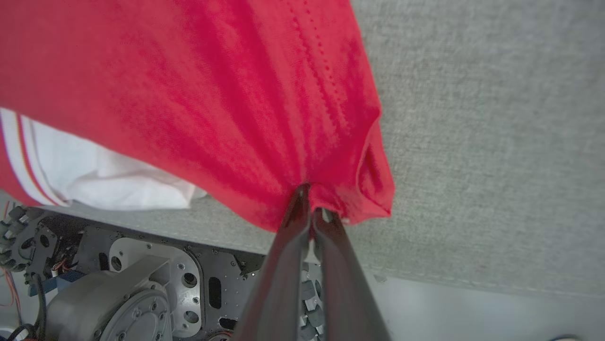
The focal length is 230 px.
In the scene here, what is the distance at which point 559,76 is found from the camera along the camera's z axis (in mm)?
73

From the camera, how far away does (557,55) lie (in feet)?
0.235
